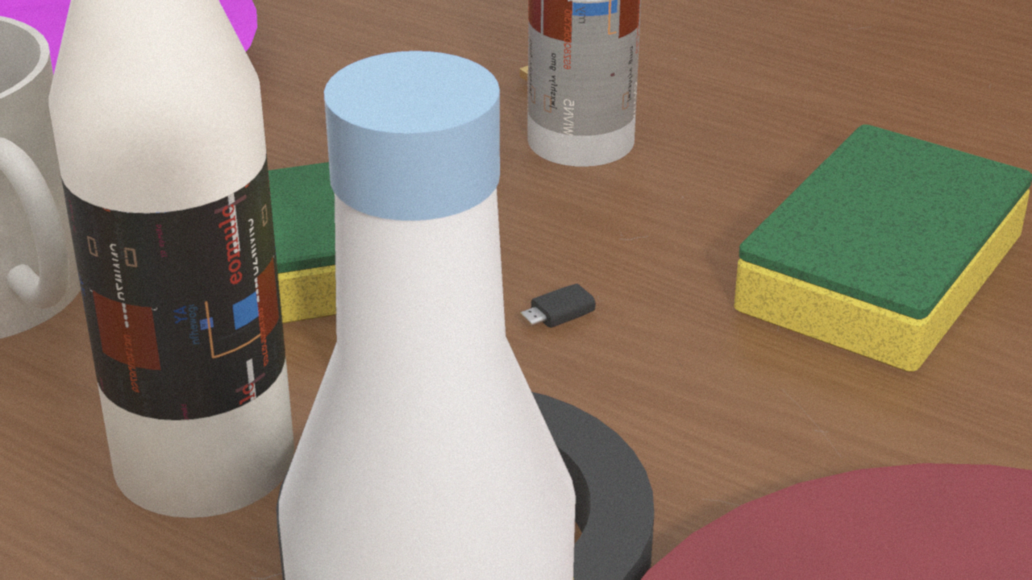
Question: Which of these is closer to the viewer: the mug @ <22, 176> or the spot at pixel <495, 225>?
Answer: the spot at pixel <495, 225>

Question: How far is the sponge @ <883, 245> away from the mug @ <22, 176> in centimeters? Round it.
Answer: 31 centimetres

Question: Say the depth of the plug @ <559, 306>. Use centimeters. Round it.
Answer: 63 centimetres

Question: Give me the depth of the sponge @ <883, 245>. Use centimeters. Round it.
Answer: 62 centimetres

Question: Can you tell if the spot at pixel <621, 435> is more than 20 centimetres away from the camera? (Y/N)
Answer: Y

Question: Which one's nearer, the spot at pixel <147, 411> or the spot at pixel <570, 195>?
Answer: the spot at pixel <147, 411>

